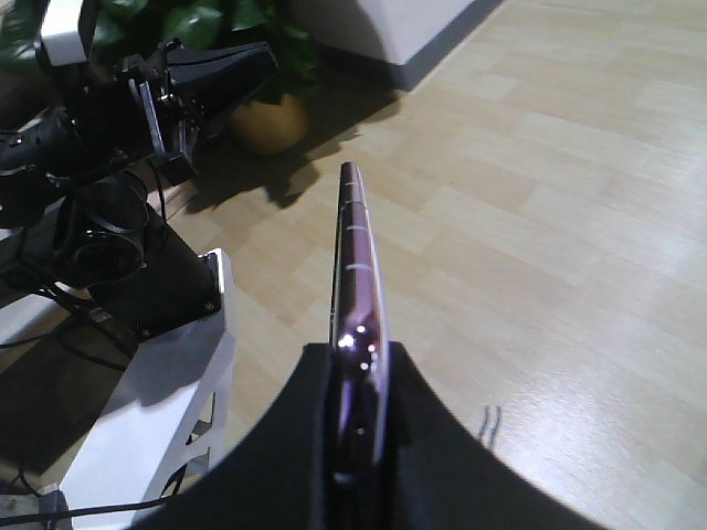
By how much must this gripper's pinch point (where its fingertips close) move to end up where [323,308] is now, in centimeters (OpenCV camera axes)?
(-9.6, 13.4, 136.6)

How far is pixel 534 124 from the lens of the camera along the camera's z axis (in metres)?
1.657

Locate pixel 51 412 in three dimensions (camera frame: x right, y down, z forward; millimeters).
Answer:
(-873, 466, 1560)

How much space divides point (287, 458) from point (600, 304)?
4.280 ft

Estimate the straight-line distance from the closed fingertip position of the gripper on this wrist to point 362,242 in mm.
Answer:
38

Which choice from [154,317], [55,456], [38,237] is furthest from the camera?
[55,456]

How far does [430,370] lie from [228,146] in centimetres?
125.5

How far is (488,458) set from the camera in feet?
0.244

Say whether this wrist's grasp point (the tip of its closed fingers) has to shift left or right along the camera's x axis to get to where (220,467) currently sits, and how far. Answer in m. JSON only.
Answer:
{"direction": "left", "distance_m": 0.018}

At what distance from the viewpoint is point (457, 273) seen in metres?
1.419

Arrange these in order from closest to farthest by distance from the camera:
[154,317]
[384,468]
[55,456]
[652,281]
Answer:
[384,468], [154,317], [652,281], [55,456]

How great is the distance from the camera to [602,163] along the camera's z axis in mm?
1485

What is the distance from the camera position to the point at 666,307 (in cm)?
119.9

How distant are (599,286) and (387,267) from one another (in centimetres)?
52.2

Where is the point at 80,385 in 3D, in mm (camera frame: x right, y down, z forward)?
(-806, 397, 1588)

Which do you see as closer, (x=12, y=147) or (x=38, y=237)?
(x=12, y=147)

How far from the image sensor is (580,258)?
133.2 centimetres

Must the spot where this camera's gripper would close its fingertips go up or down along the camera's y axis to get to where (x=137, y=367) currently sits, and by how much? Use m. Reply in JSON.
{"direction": "down", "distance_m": 0.072}

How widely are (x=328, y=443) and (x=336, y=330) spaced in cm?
3.7

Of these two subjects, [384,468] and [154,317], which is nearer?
[384,468]

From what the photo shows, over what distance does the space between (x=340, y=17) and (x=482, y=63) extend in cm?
51.5

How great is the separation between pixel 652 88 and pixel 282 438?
180.9 centimetres

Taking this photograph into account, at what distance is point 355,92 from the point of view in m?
2.046

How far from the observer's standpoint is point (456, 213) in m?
1.542

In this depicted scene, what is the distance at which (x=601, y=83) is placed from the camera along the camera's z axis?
5.491 feet

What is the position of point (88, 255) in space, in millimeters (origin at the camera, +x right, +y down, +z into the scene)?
(-209, 5, 424)

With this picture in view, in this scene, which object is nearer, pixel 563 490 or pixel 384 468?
pixel 384 468
